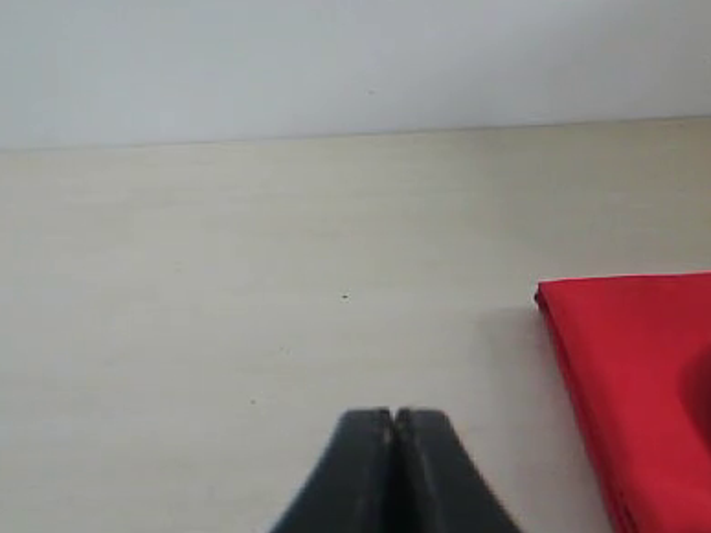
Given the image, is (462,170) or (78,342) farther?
(462,170)

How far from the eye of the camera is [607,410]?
367mm

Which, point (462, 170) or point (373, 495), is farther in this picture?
point (462, 170)

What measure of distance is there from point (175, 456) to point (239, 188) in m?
0.258

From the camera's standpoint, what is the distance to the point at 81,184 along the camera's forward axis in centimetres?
63.7

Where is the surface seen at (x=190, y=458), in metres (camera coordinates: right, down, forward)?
(-0.070, 0.082, 0.394)

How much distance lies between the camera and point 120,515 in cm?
36.9

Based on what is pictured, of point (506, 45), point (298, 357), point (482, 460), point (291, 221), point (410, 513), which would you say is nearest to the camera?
point (410, 513)

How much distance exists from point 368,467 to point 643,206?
19.66 inches

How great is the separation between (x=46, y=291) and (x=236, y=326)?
12.0 centimetres

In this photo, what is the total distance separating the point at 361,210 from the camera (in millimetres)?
577

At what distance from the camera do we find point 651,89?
65.7 cm

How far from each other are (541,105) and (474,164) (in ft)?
0.272

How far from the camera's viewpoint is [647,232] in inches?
21.02

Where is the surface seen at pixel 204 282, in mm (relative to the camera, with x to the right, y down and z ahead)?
(-85, 9, 515)

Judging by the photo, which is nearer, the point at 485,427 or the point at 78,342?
the point at 485,427

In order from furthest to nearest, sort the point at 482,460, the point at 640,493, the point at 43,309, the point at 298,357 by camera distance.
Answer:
the point at 43,309 → the point at 298,357 → the point at 482,460 → the point at 640,493

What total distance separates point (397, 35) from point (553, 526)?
394 mm

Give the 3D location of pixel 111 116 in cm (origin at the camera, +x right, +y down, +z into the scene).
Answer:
(-18.0, -11.1, 67.3)

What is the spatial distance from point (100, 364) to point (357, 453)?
377 millimetres

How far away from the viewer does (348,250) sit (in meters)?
0.536

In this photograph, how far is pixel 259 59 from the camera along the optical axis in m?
0.647

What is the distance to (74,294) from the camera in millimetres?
513
